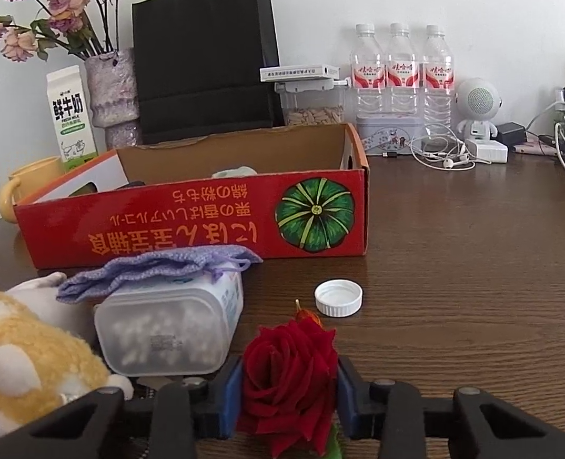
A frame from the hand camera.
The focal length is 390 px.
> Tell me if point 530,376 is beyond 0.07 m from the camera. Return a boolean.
True
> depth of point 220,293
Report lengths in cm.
Maybe 17.5 cm.
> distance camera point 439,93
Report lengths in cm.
Roughly 62.8 cm.
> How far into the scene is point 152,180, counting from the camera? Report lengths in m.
That's 0.534 m.
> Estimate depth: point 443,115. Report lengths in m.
I'd estimate 0.643 m.
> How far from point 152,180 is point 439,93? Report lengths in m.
Estimated: 0.499 m.
